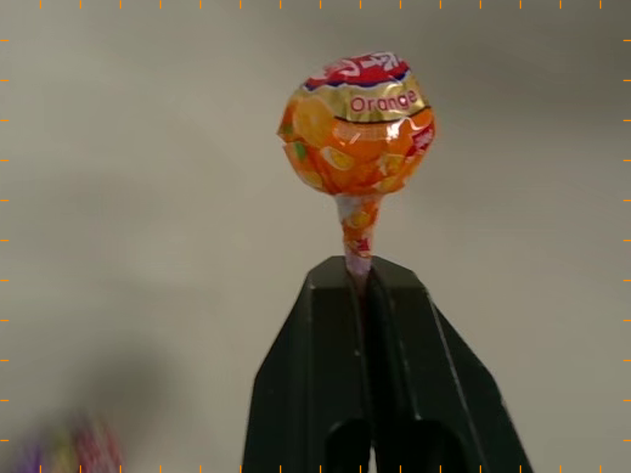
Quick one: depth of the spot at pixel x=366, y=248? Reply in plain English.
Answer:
The camera depth at the spot at pixel x=366, y=248 is 0.089 m.
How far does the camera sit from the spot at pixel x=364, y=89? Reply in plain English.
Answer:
The camera sees the spot at pixel x=364, y=89 at a depth of 0.082 m.
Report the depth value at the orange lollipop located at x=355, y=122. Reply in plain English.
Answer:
The orange lollipop located at x=355, y=122 appears at a camera distance of 0.080 m.
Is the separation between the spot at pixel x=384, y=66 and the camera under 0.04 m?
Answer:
No
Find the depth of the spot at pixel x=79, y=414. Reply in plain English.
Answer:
From the viewpoint of this photo, the spot at pixel x=79, y=414 is 0.161 m away.
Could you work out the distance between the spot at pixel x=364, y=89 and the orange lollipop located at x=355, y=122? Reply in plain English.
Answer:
Between the spot at pixel x=364, y=89 and the orange lollipop located at x=355, y=122, the distance is 0.006 m.
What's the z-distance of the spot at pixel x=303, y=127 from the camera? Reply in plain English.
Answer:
The spot at pixel x=303, y=127 is at a depth of 0.084 m.
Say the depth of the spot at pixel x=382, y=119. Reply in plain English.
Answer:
Looking through the camera, the spot at pixel x=382, y=119 is about 0.080 m away.
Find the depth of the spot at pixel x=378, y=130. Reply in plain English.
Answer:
The range from the camera to the spot at pixel x=378, y=130 is 0.080 m.
